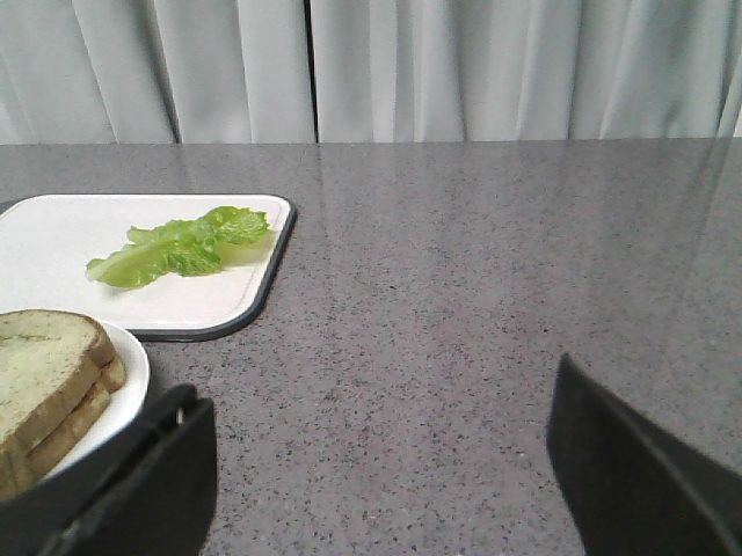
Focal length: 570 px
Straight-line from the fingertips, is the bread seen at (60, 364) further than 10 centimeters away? yes
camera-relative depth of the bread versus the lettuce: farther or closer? closer
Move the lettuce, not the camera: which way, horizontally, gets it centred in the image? right
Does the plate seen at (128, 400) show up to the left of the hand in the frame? yes
